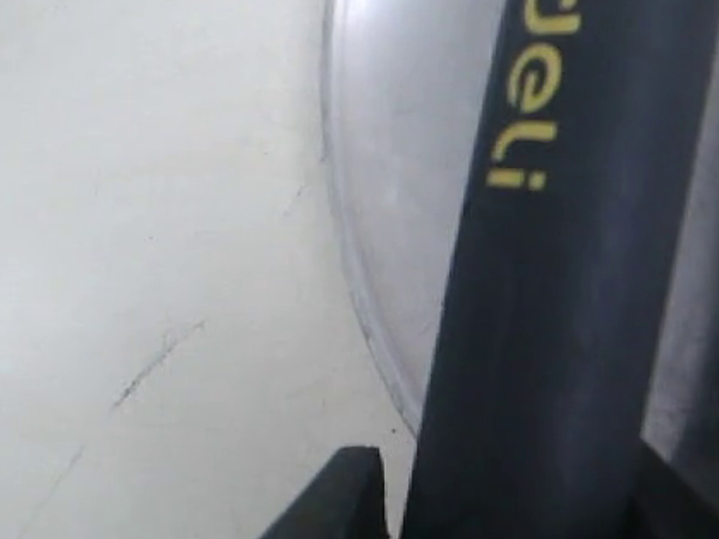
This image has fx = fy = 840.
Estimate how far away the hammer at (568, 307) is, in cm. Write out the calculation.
Actual span ≈ 2.5 cm
Opposite edges: (448, 285), (659, 324)
Span in pixels = √((659 − 448)² + (324 − 285)²) = 215 px
Depth = focal length × actual span ÷ span in pixels = 840 × 2.5 ÷ 215 = 9.8 cm
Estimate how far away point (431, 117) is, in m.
0.162
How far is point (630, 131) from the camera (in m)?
0.091
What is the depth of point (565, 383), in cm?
9.1
